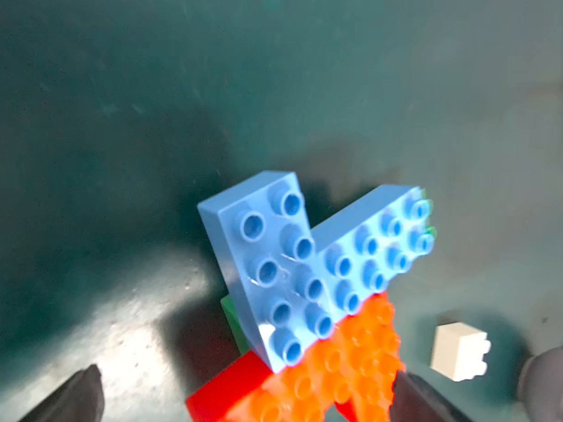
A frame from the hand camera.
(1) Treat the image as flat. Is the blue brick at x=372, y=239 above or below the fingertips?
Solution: In the image, the blue brick at x=372, y=239 is above the fingertips.
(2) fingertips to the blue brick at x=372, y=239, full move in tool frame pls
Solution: You'd move 51 millimetres right, 25 millimetres up and 46 millimetres forward.
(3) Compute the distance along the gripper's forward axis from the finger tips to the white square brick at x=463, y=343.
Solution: It's 97 millimetres.
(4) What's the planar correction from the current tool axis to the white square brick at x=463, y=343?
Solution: In the tool frame, pointing the fingers straight at the white square brick at x=463, y=343 calls for a shift of 155 millimetres right and 86 millimetres down.
